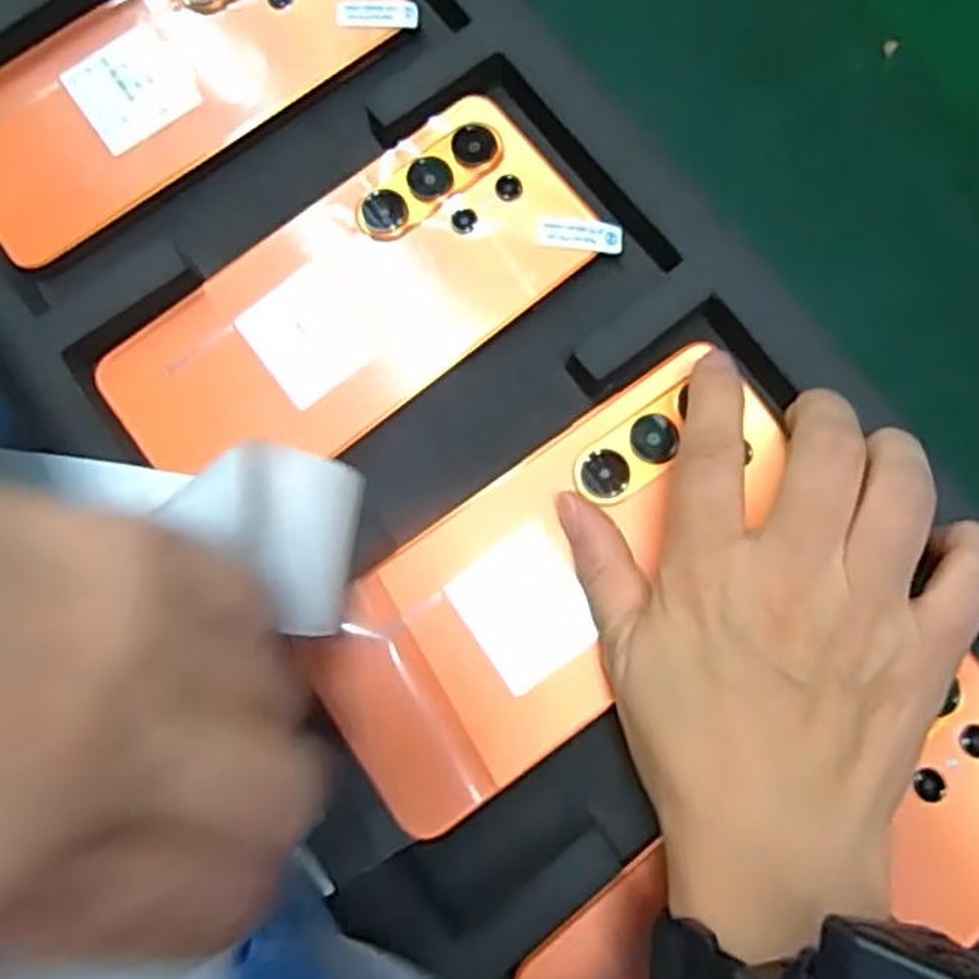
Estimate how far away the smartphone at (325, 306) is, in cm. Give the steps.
Opposite edges: (146, 461), (554, 166)
Actual size across the line of sight ~ 17.4 cm
Size in the image = sqrt((554 - 146)**2 + (461 - 166)**2) = 503 px
Focal length ~ 860 px
Depth = focal length * actual size / size in the image = 860 * 17.4 / 503 = 29.7 cm
